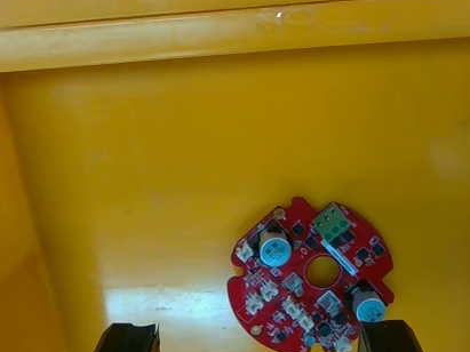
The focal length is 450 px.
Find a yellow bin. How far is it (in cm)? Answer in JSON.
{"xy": [183, 14], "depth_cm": 15.6}
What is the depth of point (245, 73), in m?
0.225
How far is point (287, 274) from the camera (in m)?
0.245
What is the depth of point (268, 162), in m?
0.238
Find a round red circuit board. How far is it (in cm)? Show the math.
Pixel: (283, 309)
Edge pixels: (254, 338), (363, 218)
Span in the image = √((363 − 254)² + (338 − 218)²) = 162 px
True span ≈ 9.1 cm
Distance from the camera = focal length × true span ÷ span in the image = 450 × 9.1 ÷ 162 = 25.3 cm
